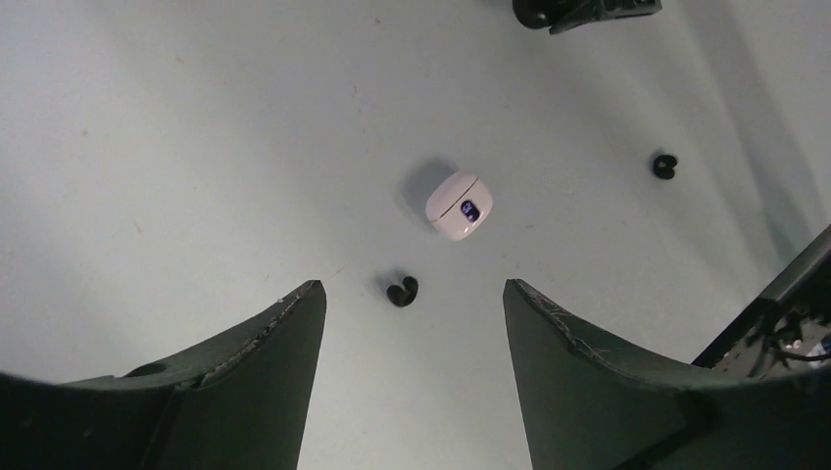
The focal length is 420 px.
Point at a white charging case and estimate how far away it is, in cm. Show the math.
Location: (460, 203)
Endpoints: (436, 228), (482, 183)
Apparent size = sqrt((482 - 436)**2 + (228 - 183)**2) = 64 px
Physical size ~ 5.2 cm
Distance from the camera = focal length * physical size / apparent size = 420 * 5.2 / 64 = 34.1 cm
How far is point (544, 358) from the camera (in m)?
0.10
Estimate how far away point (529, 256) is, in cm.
38.2
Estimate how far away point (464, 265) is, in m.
0.36
